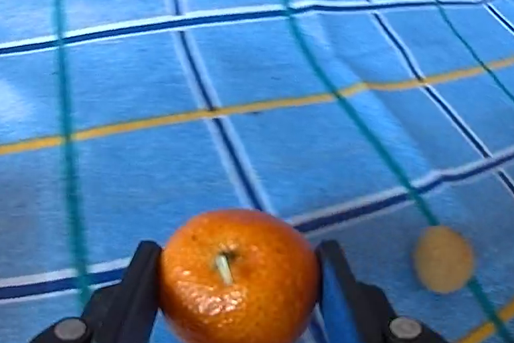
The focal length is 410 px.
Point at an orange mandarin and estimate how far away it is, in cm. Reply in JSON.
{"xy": [238, 286], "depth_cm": 9.3}
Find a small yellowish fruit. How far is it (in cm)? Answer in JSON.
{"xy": [443, 260], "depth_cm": 14.7}
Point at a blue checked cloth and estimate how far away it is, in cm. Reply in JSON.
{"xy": [184, 67], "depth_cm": 23.6}
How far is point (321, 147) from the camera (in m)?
0.21
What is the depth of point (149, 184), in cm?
17.7
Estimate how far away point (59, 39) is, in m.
0.23
